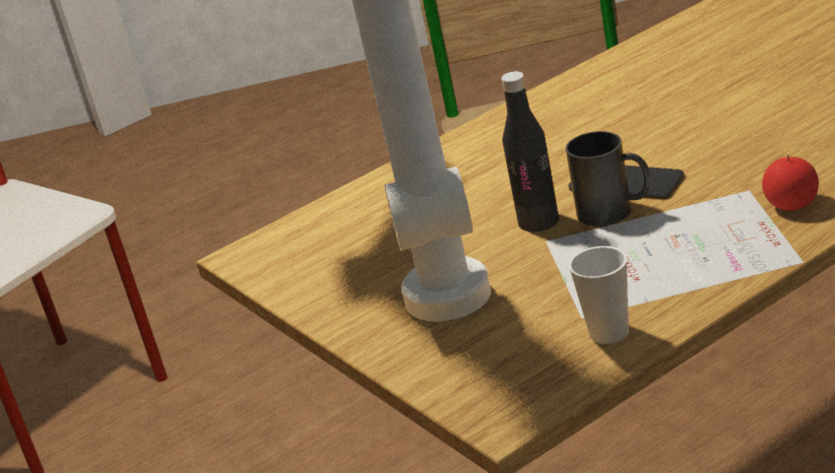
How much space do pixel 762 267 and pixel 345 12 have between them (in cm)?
312.8

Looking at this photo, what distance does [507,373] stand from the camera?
1912 mm

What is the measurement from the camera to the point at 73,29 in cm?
473.8

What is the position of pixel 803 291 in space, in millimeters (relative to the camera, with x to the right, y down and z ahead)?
(859, 121, 3427)

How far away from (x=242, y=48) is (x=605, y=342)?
3247mm

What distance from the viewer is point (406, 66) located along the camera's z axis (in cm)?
191.6

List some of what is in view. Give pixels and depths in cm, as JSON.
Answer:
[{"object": "cup", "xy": [603, 292], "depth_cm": 187.7}, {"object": "mug", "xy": [602, 177], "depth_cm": 213.4}]

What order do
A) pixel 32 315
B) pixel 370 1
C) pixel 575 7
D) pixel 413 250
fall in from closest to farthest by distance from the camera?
pixel 370 1 < pixel 413 250 < pixel 575 7 < pixel 32 315

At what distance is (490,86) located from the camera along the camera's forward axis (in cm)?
467.7

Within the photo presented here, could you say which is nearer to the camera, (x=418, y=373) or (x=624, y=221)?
(x=418, y=373)

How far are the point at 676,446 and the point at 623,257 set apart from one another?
1.250 m

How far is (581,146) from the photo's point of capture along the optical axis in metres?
2.190

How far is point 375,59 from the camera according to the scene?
75.40 inches

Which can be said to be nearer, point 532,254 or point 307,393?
point 532,254

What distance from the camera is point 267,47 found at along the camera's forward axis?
4.991 meters

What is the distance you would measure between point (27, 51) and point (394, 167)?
3.215 meters

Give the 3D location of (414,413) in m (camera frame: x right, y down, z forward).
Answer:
(-0.004, 0.218, 1.900)

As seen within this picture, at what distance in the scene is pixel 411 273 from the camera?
209.6 centimetres
